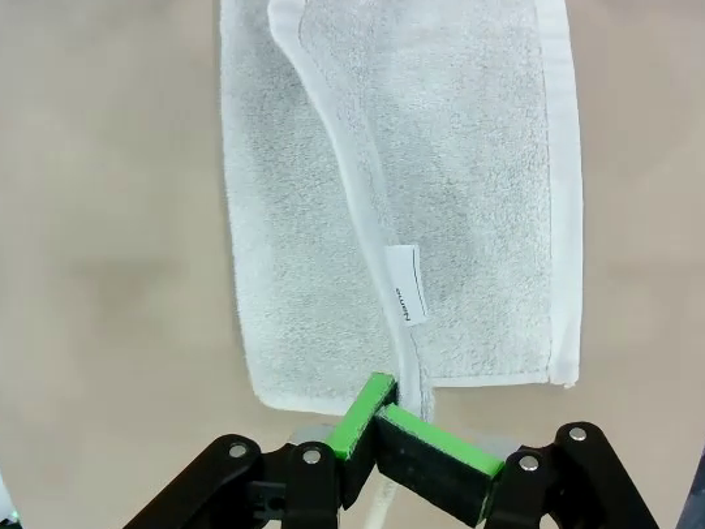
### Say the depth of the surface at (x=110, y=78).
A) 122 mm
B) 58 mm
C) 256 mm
C

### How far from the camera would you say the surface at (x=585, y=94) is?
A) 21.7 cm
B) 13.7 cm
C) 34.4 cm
A

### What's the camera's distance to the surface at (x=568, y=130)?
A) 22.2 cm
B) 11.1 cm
A

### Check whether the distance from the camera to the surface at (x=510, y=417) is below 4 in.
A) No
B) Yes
A

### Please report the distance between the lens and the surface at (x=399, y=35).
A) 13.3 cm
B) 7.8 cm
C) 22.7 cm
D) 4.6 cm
C

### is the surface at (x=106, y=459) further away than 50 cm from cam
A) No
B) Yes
A

